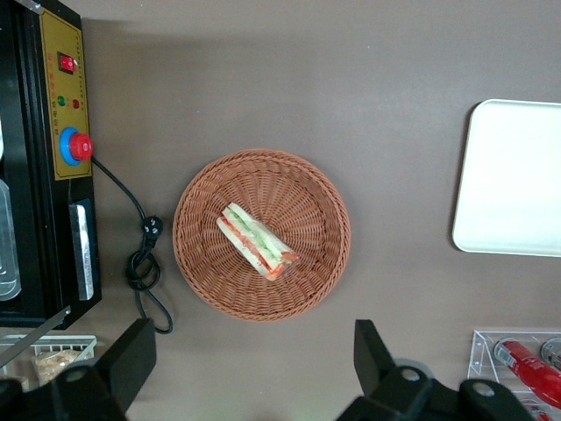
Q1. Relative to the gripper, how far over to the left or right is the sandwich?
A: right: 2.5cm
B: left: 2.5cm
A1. B: left: 2.5cm

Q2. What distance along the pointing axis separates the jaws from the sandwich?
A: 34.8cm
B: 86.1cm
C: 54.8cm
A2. A: 34.8cm

